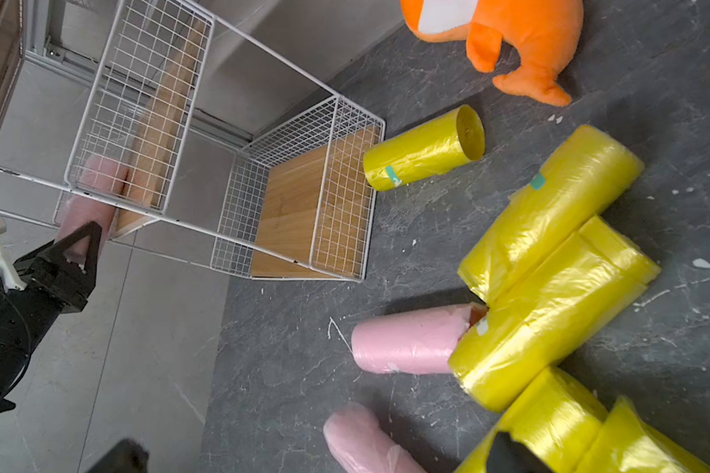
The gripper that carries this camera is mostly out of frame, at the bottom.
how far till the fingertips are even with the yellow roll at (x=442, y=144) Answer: 0.322 meters.
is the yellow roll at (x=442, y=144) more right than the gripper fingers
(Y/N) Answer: Y.
